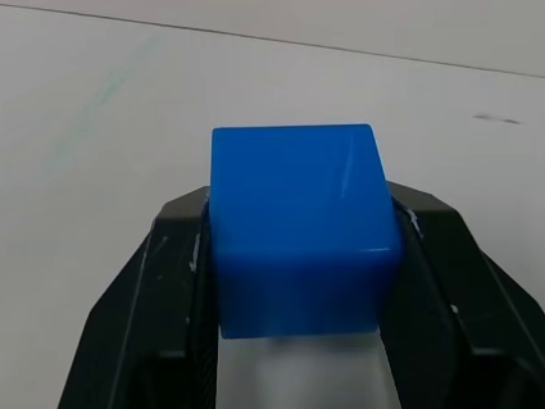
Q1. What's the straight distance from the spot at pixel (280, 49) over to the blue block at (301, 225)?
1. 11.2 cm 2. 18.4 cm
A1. 1

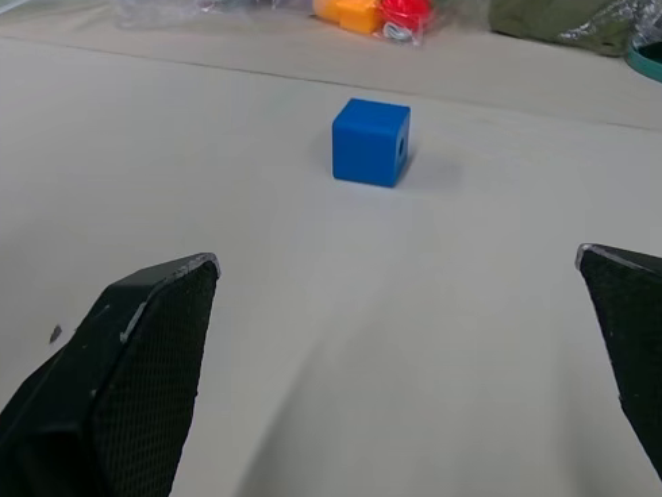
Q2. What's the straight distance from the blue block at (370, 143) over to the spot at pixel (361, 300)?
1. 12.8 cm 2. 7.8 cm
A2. 2

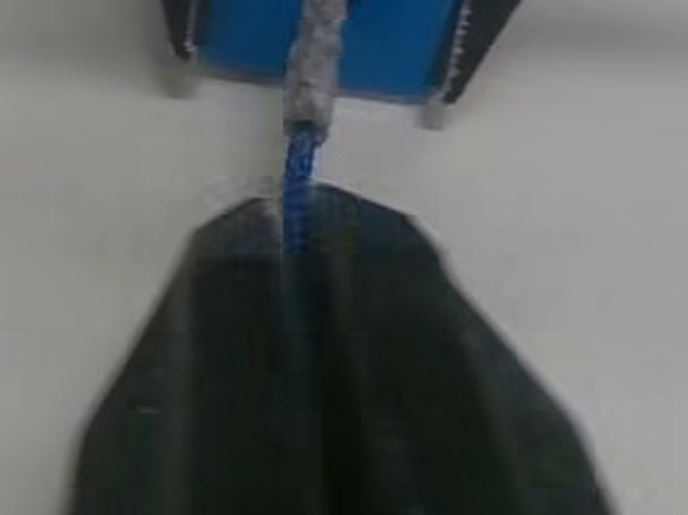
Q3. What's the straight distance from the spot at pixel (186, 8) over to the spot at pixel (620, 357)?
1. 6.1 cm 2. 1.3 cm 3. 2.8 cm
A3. 1

